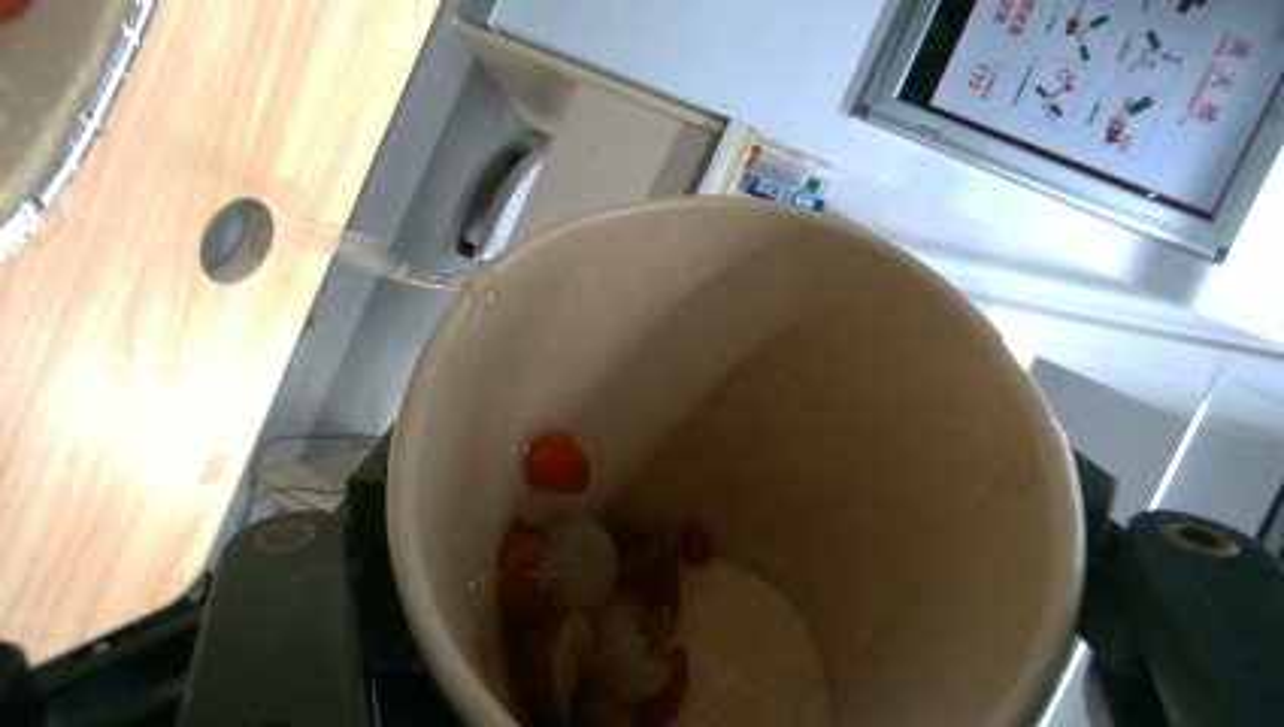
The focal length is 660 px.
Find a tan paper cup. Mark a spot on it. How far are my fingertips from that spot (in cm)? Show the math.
Where the fingertips would meet: at (692, 401), depth ≈ 11.2 cm
Tan paper cup: at (794, 401), depth ≈ 11.8 cm
Forward = object depth - fingertip depth = 11.8 - 11.2 = 0.6 cm
Right of the fingertips ≈ 1.9 cm
Down from the fingertips ≈ 0.0 cm
Straight-line distance = sqrt(forward^2 + right^2 + down^2) = sqrt(0.6^2 + 1.9^2 + 0.0^2) = 2.0 cm
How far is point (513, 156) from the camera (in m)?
2.063
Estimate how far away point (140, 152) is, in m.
0.281
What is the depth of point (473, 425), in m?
0.086
